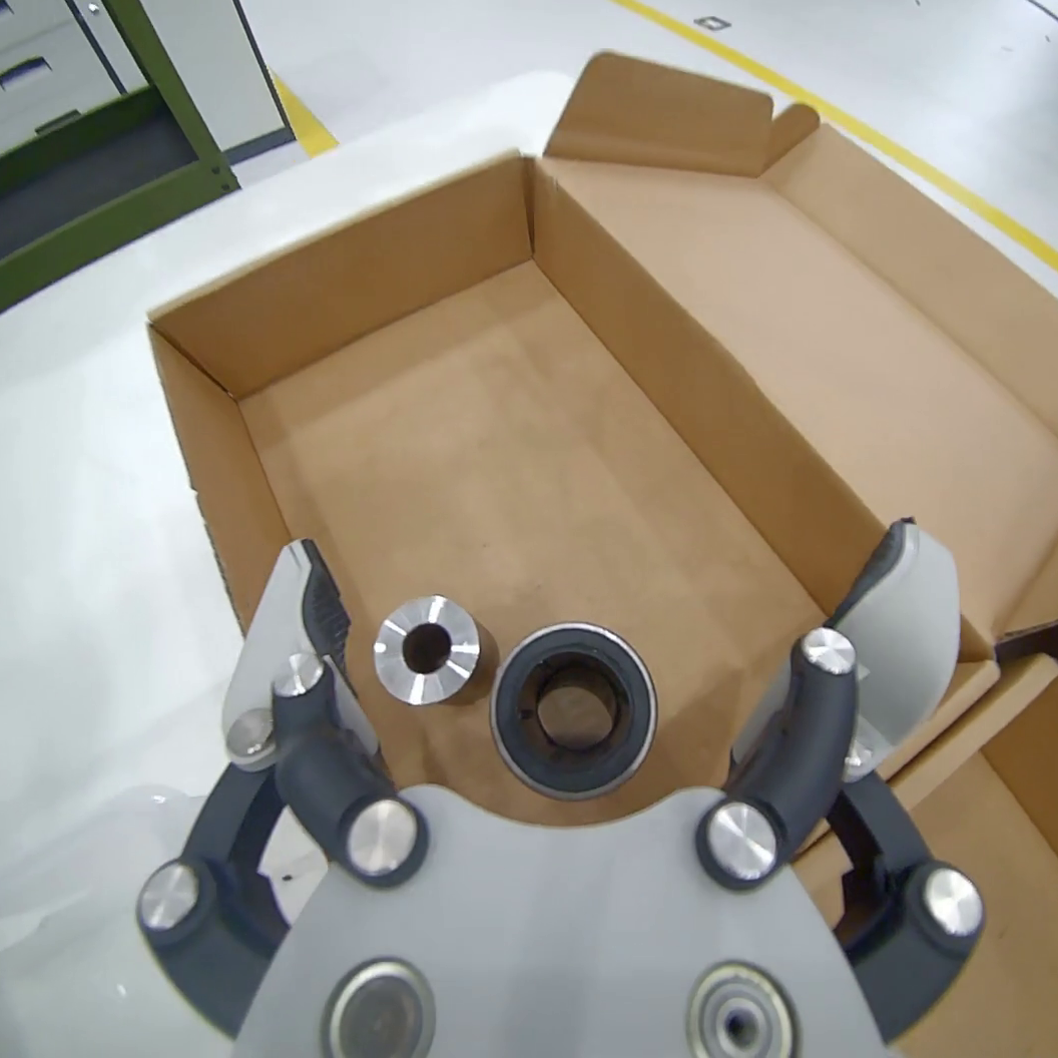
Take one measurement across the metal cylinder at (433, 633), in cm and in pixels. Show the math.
Real span ≈ 3.7 cm
Opposite edges: (431, 595), (438, 702)
Span in pixels = √((438 − 431)² + (702 − 595)²) = 107 px
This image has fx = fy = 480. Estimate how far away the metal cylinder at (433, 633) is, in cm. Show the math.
Distance = focal length × real span / span in pixels = 480 × 3.7 / 107 = 16.6 cm
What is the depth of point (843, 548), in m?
0.191
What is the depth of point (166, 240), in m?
0.340
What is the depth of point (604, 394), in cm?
26.9
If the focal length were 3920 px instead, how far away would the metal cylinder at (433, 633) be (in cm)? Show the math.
Distance = focal length × real span / span in pixels = 3920 × 3.7 / 107 = 135.6 cm
